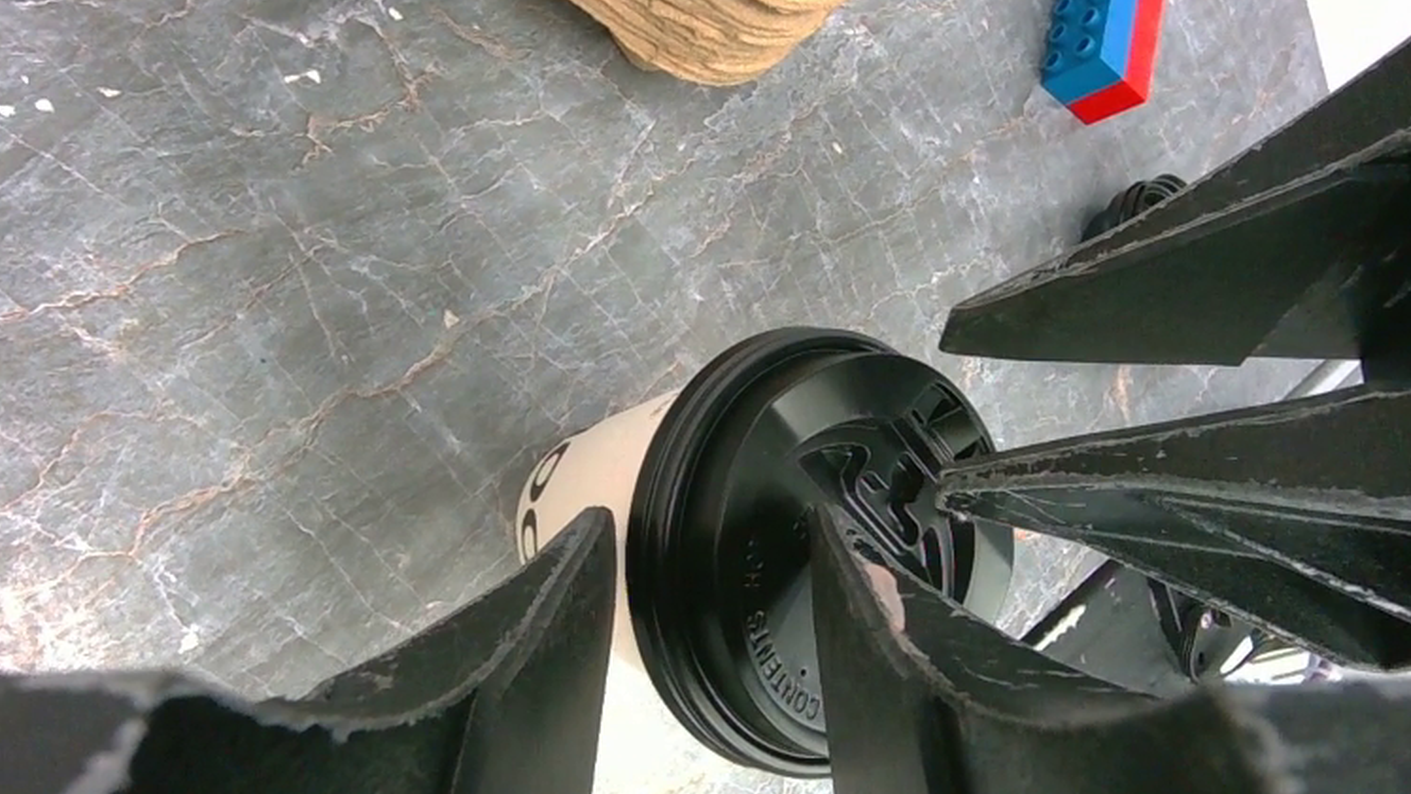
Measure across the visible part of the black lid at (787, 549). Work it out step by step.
Real size ≈ 8.5 cm
Endpoints: (652, 676), (957, 391)
Apparent size = √((957 - 652)² + (676 - 391)²) = 417 px
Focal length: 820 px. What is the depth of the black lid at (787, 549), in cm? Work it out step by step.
Depth = focal length · real size / apparent size = 820 · 8.5 / 417 = 16.7 cm
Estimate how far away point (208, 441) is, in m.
0.205
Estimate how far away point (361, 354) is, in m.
0.225
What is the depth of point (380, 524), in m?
0.225
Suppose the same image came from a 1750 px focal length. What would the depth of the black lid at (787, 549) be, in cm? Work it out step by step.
Depth = focal length · real size / apparent size = 1750 · 8.5 / 417 = 35.7 cm
